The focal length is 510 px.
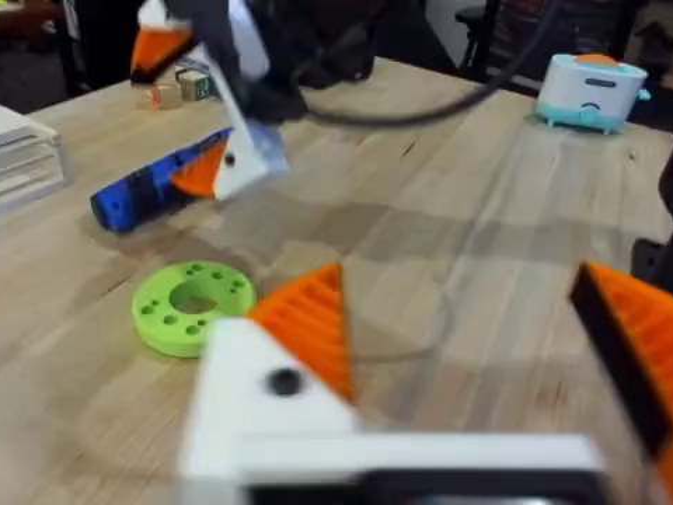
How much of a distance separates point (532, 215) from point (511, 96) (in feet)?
1.28

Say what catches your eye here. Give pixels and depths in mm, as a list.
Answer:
- screwdriver (154, 190): 466 mm

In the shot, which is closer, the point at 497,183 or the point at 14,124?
the point at 14,124

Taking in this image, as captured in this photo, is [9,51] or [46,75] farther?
[9,51]

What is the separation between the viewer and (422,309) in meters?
0.42

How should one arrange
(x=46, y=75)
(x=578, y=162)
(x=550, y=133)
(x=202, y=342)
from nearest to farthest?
(x=202, y=342) < (x=578, y=162) < (x=550, y=133) < (x=46, y=75)

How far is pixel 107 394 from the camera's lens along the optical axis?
0.33 m

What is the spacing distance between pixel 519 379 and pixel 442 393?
2.48 inches

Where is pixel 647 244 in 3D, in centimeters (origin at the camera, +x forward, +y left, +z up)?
(51.7, -31.6, 0.8)

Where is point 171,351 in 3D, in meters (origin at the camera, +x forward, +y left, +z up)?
(0.348, 0.112, -0.067)

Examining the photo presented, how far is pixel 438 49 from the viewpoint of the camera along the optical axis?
74.47 inches

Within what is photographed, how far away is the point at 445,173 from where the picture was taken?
0.62 meters

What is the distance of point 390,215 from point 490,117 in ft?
1.15

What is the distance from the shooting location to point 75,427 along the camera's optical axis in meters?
0.30

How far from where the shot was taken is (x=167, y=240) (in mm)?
457

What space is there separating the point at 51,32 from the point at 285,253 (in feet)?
11.83

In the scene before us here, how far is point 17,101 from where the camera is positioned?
102.94 inches

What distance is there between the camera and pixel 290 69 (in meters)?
0.35
